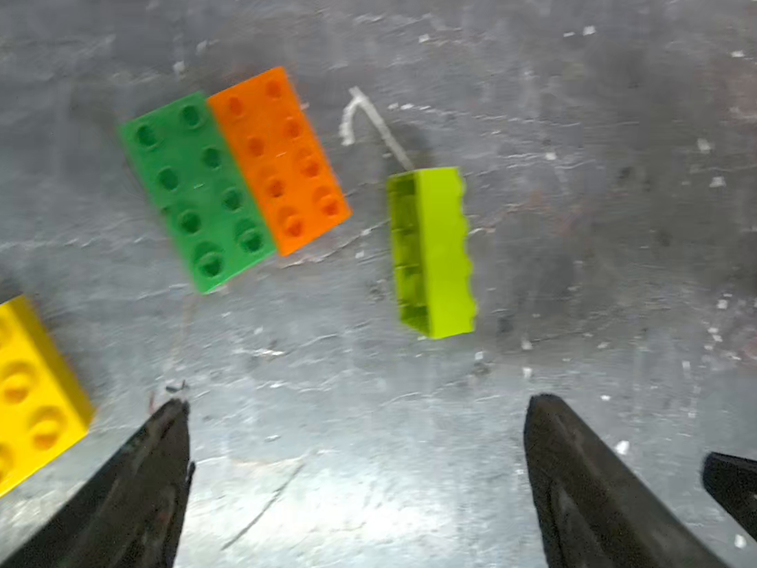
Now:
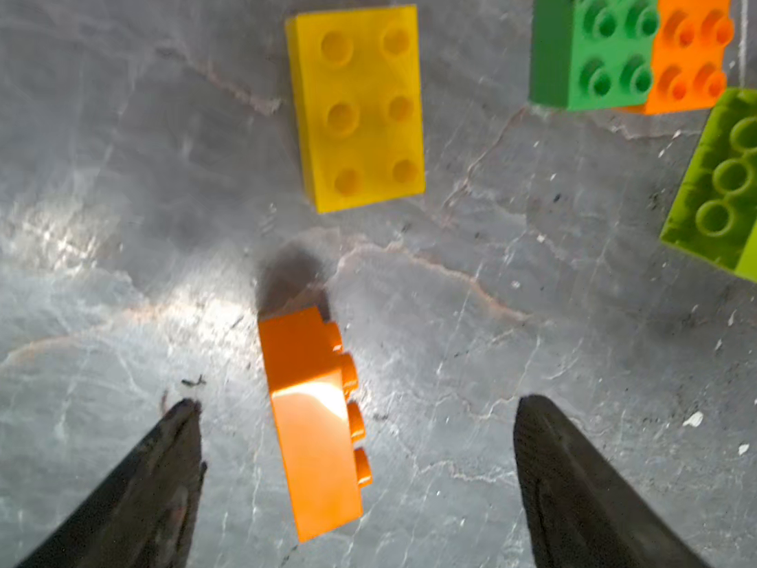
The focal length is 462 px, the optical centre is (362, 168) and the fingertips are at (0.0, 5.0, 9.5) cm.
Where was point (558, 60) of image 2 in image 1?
[181, 258]
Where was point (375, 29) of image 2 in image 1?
out of view
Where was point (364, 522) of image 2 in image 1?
out of view
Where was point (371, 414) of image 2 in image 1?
out of view
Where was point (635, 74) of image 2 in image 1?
[242, 239]
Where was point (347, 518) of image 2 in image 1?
out of view
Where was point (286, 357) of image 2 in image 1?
out of view
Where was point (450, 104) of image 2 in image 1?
[120, 330]
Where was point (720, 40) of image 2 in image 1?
[312, 171]
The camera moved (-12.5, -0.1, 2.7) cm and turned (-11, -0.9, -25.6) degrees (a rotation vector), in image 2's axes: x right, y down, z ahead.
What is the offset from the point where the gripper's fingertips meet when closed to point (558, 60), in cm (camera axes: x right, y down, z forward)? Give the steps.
Same point in image 1: (181, 258)
Lens distortion: small
Without the rotation = (181, 258) rotated by (11, 0.9, 25.6) degrees = (188, 87)
Shift in x = 188 - 558 = -370 px
Pixels from centre = 188 - 362 = -174 px
Depth = (focal length × move right - pixels from centre × move ahead) / shift = (462 × (-12.5) - (-174) × 2.7) / (-370) = (-5775 - (-469.8)) / (-370) = -5305.2 / (-370) = 14.3 cm
Right of the camera ≈ 6.1 cm
Down from the camera ≈ -3.1 cm
From the fingertips = (right, down, depth) - fingertips = (6.1, -3.1, 14.3) - (0.0, 5.0, 9.5) = (6.1, -8.1, 4.8) cm
Would closing now pinch that exact spot? no
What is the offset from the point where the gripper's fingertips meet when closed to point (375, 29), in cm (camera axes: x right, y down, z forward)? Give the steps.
Same point in image 1: out of view, so can't triangulate
Estimated depth ≈ 11.9 cm
Right of the camera ≈ 0.3 cm
Down from the camera ≈ -3.3 cm
From the fingertips = (right, down, depth) - fingertips = (0.3, -3.3, 11.9) - (0.0, 5.0, 9.5) = (0.3, -8.3, 2.4) cm
Would closing now pinch that exact spot? no
